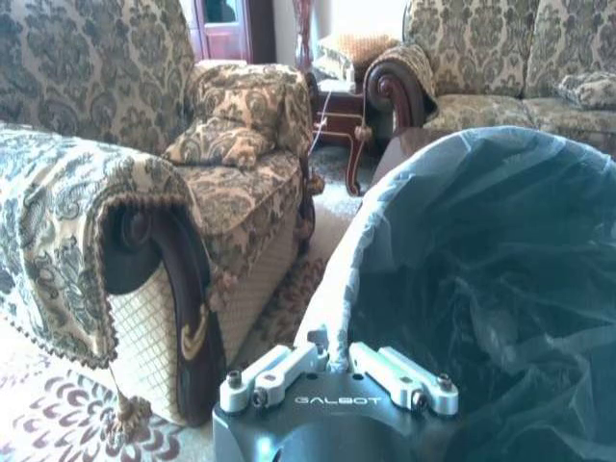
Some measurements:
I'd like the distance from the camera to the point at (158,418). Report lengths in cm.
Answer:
approx. 100.9 cm
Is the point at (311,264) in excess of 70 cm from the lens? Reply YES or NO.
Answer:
YES
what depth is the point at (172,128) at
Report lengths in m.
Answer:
approx. 1.406 m
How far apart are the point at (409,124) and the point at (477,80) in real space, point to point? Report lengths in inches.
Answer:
approx. 25.8 in
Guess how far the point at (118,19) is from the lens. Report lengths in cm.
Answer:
approx. 120.6 cm
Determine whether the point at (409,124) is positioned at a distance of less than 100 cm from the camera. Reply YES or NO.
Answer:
NO
